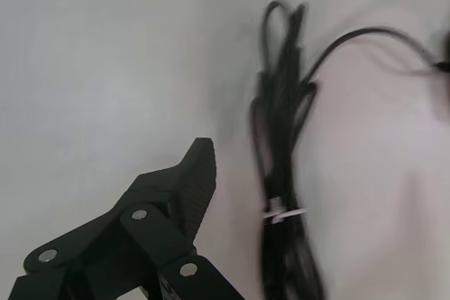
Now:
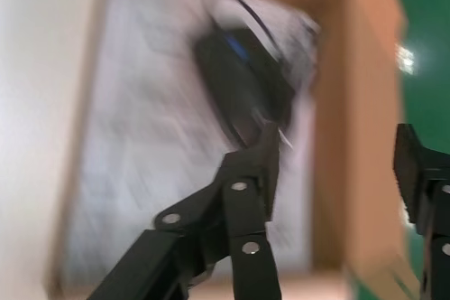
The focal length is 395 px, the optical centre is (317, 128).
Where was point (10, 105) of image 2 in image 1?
out of view
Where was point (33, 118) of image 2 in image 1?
out of view
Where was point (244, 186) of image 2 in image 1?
on the gripper
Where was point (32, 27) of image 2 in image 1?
out of view
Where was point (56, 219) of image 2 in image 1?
out of view
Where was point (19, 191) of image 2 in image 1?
out of view
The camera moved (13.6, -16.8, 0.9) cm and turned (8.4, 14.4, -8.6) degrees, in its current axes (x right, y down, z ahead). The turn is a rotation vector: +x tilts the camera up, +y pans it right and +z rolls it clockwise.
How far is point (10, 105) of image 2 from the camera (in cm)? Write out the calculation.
Match in image 1: out of view, so can't triangulate
Depth by eye: about 22.5 cm
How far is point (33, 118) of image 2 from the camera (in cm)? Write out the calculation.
Match in image 1: out of view, so can't triangulate
Depth by eye: about 23.0 cm
